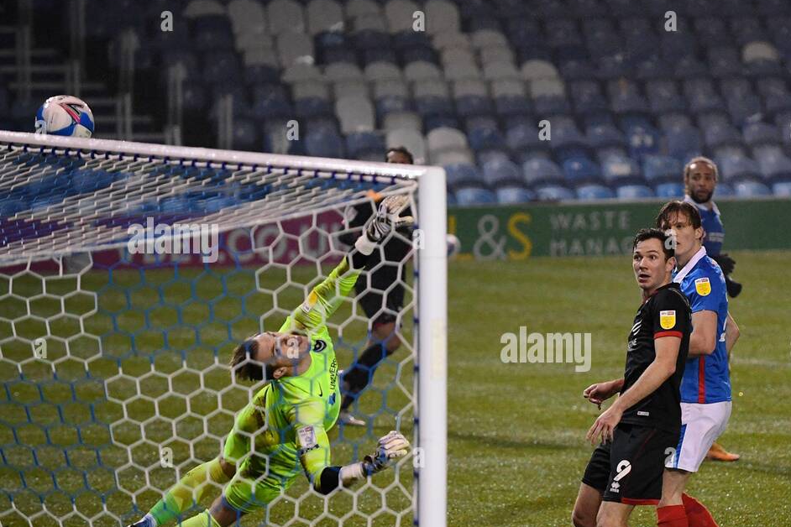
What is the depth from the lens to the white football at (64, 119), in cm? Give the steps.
Opposite edges: (35, 117), (94, 117)
Real size across the line of sight: about 26.3 cm
Size in pixels = 94 - 35 = 59 px
Focal length: about 1330 px
Distance = focal length * real size / size in pixels = 1330 * 26.3 / 59 = 592.9 cm
